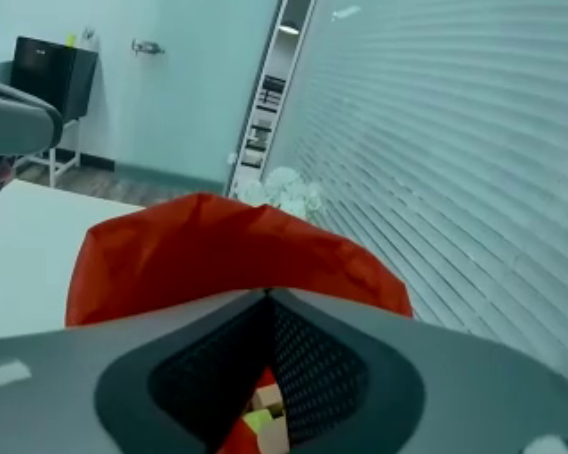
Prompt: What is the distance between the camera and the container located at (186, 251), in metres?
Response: 0.182m

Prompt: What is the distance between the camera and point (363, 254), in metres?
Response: 0.196m

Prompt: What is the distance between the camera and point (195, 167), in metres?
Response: 1.974m

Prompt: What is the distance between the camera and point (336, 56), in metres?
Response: 0.611m

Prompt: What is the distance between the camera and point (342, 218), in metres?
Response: 0.559m

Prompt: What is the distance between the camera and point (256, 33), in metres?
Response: 1.481m

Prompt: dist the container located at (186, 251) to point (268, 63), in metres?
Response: 1.838m

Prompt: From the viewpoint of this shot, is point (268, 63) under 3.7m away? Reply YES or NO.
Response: YES

